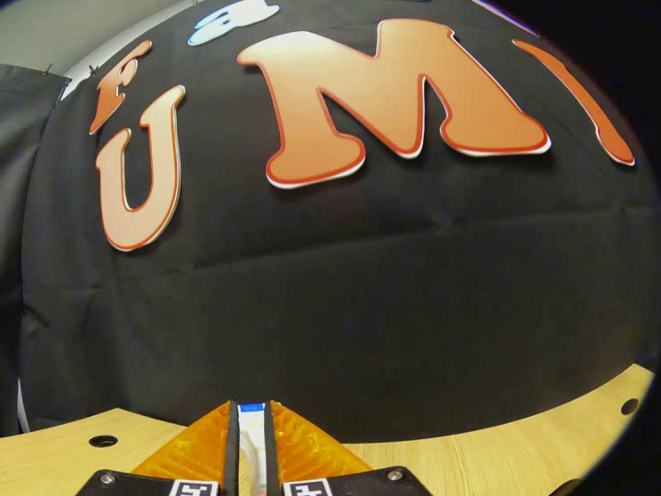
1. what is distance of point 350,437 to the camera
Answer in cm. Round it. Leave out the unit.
29
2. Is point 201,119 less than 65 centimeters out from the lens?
Yes
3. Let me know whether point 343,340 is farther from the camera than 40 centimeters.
No
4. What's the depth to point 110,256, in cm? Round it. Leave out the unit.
41
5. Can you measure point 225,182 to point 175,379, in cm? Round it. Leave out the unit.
35
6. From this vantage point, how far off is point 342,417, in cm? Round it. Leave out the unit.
30
